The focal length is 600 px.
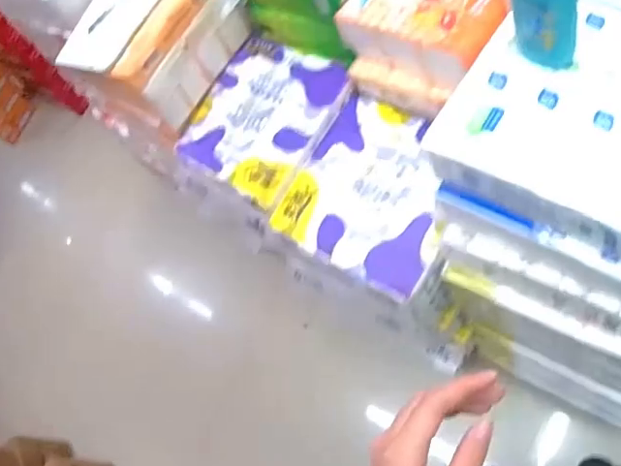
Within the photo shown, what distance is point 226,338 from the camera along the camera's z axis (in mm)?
2044

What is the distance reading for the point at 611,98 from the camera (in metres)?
0.577

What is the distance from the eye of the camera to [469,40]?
2.463ft

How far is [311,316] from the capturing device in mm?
1595

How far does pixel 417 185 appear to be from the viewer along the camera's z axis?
0.908 meters

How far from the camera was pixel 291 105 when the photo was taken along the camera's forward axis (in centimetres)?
103.8

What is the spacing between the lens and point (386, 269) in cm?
88.4

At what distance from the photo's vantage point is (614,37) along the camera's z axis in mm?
604

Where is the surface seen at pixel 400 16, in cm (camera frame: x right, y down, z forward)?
(11.6, -31.8, 82.6)

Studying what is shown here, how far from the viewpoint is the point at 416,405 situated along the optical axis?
12.96 inches
